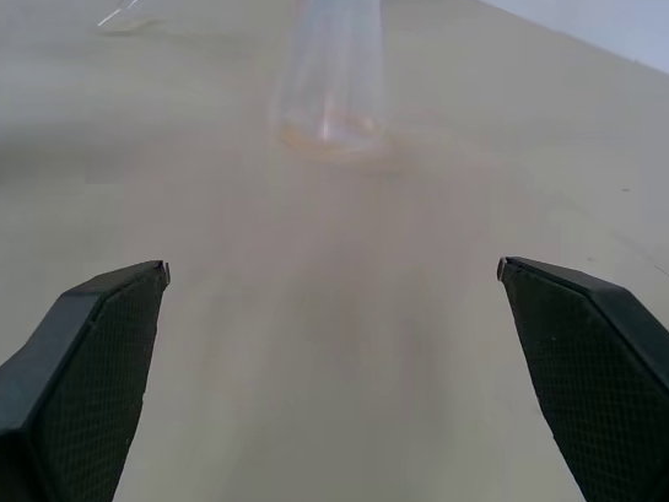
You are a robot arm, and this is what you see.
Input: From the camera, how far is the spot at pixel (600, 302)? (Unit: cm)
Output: I'd estimate 7.3 cm.
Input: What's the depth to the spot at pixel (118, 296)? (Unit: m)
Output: 0.076 m, roughly.
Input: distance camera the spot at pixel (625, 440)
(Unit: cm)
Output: Around 6.7 cm.
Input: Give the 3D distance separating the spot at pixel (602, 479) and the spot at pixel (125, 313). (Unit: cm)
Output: It comes to 7.7 cm.
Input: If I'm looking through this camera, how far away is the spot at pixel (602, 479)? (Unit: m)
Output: Roughly 0.072 m.
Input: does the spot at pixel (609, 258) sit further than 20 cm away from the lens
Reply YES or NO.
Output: YES
